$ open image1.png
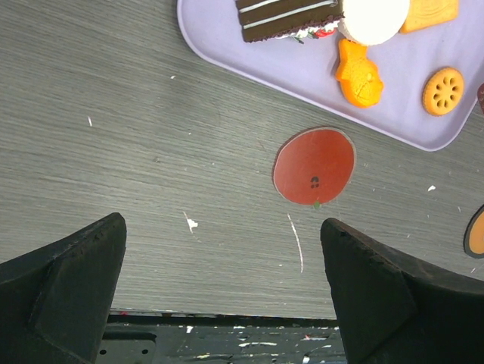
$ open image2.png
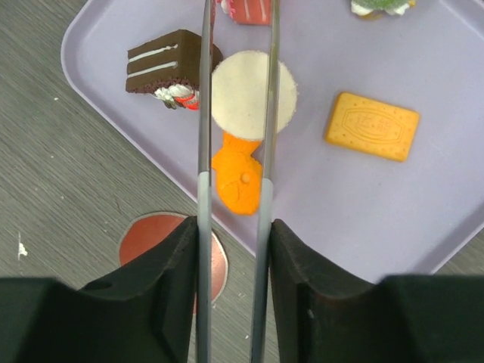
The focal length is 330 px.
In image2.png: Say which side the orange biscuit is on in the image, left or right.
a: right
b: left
a
